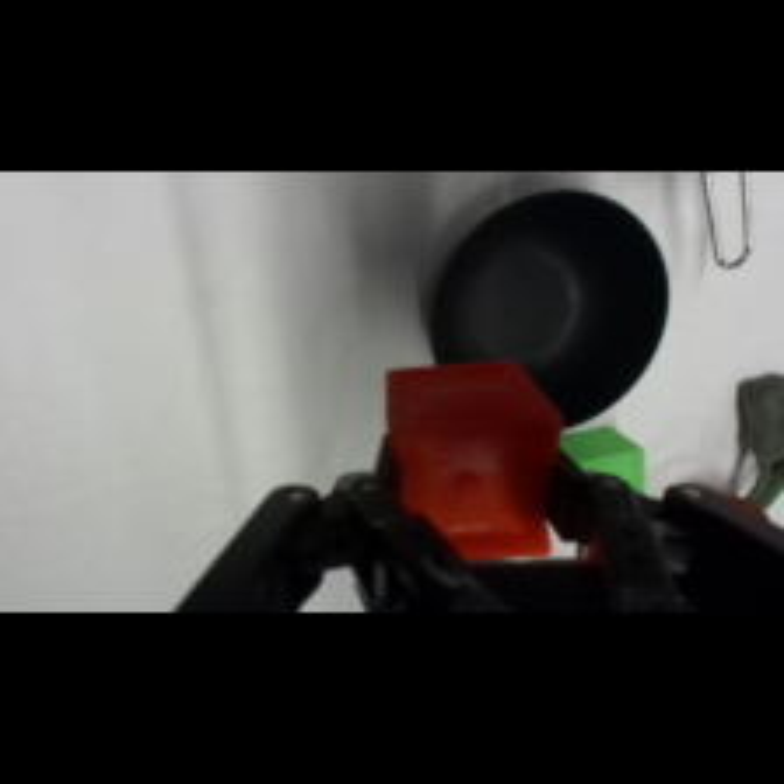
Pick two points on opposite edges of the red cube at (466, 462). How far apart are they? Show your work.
Real size ≈ 4.8 cm
Opposite edges: (397, 462), (551, 462)
Size in pixels = 551 - 397 = 154 px
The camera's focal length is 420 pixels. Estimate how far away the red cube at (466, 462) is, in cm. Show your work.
Distance from the camera = focal length × real size / size in pixels = 420 × 4.8 / 154 = 13.1 cm
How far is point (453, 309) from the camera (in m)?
0.345
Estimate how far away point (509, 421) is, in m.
0.129
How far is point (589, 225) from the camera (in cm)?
31.0
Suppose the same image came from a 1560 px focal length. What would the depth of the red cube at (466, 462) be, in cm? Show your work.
Distance from the camera = focal length × real size / size in pixels = 1560 × 4.8 / 154 = 48.6 cm
